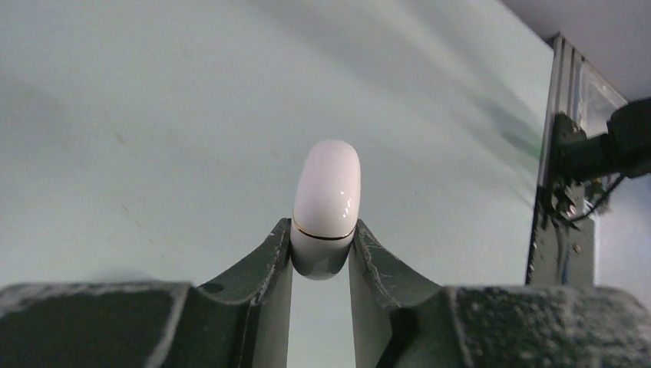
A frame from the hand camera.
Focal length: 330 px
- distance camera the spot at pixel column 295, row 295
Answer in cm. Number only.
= 28.4
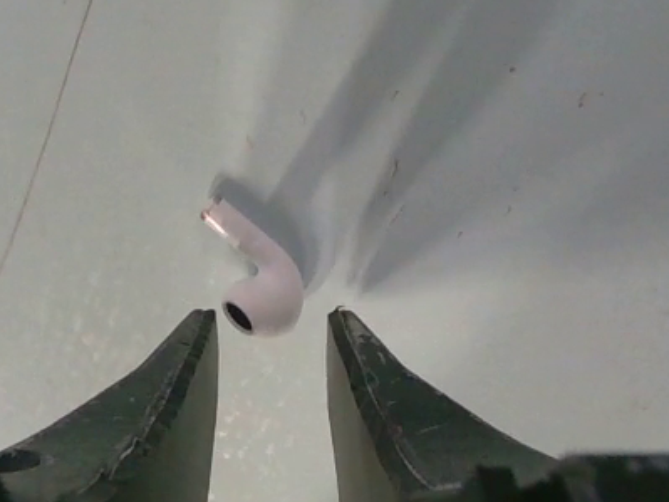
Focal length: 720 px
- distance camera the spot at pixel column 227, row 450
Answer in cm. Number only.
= 18.1
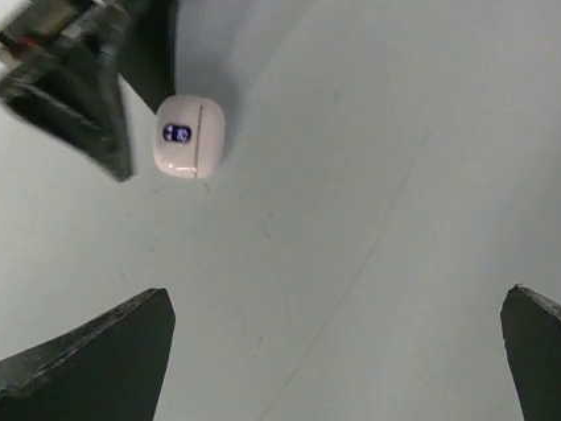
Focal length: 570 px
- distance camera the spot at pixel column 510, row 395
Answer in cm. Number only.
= 32.2
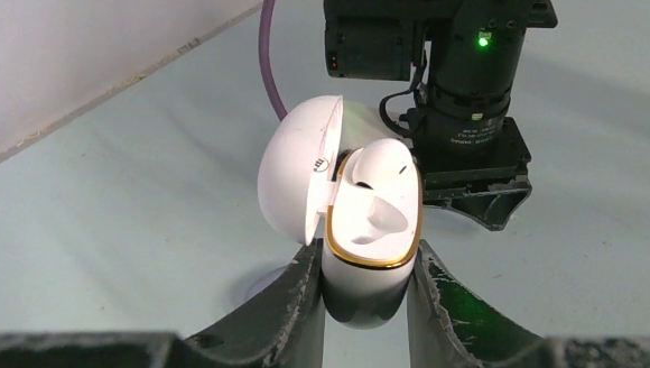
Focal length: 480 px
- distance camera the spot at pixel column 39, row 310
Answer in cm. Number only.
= 43.1
